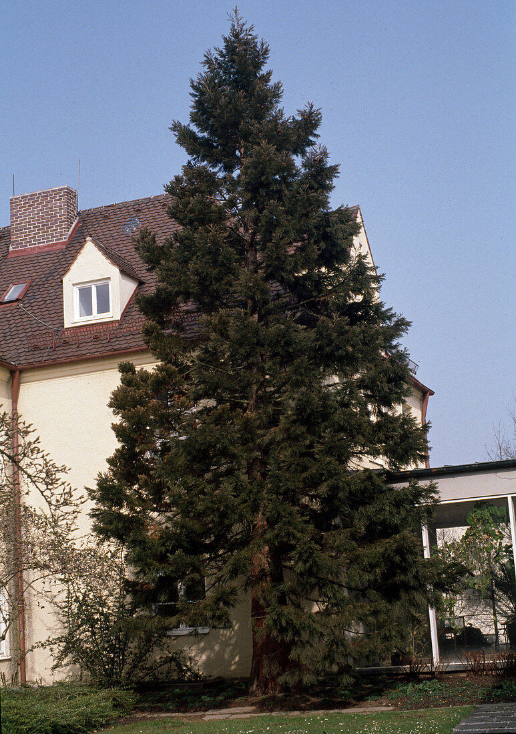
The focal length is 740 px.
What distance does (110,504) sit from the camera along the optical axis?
412 inches

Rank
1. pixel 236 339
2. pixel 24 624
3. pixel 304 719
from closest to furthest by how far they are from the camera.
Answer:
pixel 304 719 → pixel 236 339 → pixel 24 624

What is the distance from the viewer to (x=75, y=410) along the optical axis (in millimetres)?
15203

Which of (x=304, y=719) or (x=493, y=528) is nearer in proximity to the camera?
(x=304, y=719)

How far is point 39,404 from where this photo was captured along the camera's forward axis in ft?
50.8

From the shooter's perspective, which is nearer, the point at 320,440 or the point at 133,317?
the point at 320,440

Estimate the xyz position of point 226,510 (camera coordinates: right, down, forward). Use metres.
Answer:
(-0.42, 1.93, 9.97)

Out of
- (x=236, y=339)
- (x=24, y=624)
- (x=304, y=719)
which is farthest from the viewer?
(x=24, y=624)

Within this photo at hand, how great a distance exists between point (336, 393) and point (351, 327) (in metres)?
1.10

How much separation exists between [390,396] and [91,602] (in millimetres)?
5856

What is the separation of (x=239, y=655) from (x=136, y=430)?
198 inches

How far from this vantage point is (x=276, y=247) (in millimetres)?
11375

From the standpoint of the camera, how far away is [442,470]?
12414 mm

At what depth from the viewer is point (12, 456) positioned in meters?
7.67

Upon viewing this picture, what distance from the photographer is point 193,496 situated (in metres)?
10.1

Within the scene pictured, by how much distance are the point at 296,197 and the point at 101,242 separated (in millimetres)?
7994

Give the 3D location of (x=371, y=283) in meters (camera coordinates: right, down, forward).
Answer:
(1.81, -1.33, 11.81)

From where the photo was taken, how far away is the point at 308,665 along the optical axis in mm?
9695

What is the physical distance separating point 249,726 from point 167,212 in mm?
7873

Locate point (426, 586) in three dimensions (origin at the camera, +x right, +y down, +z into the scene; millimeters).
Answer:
(2417, 3138, 10609)

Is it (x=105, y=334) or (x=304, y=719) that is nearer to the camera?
(x=304, y=719)

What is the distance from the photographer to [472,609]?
12.9 m

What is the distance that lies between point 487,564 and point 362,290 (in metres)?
5.16
